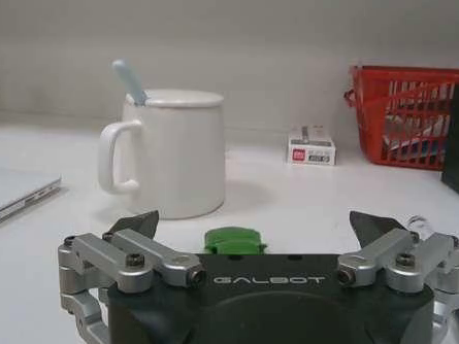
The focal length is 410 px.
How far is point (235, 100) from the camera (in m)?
0.687
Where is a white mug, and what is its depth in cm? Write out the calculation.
Position in the image: (172, 148)
Edges: (99, 153), (224, 153)
Span in pixels = 224 − 99 = 125 px
Physical span ≈ 10.2 cm
Depth = focal length × physical span / span in pixels = 410 × 10.2 / 125 = 33.5 cm
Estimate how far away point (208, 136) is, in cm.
32.4
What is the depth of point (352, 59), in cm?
63.5
